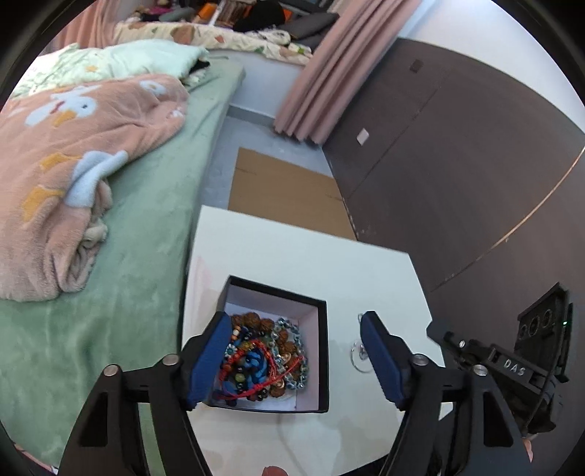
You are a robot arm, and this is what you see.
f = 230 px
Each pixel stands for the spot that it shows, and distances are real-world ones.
Query: Work out how far the point at x=295, y=296 is from the point at x=319, y=335.
Result: ~4.8 cm
Query: Say how much deeper the point at x=378, y=110 sits than the point at x=319, y=335.
Result: ~90.5 cm
Query: How much more distant than the point at x=164, y=181 is the point at x=392, y=184?
Result: ~70.5 cm
Query: The point at x=322, y=261 and the point at x=295, y=296: which one is nearer to the camera?
Result: The point at x=295, y=296
